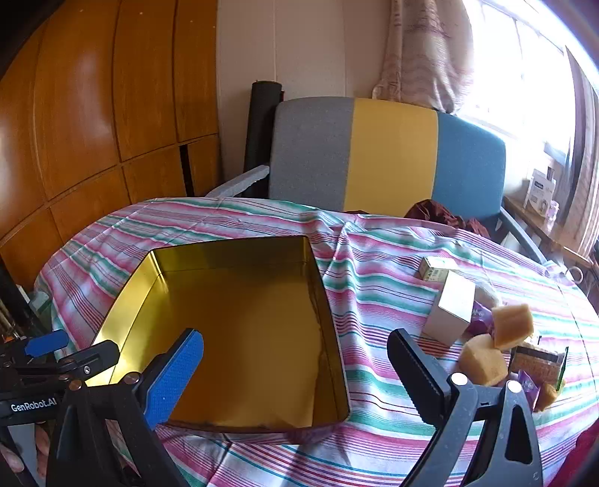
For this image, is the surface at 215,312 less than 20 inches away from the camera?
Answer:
Yes.
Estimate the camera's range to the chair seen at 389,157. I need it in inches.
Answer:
~32.7 inches.
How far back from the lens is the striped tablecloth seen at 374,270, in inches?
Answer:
~14.4 inches.
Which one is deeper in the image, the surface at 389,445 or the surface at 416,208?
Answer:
The surface at 416,208.
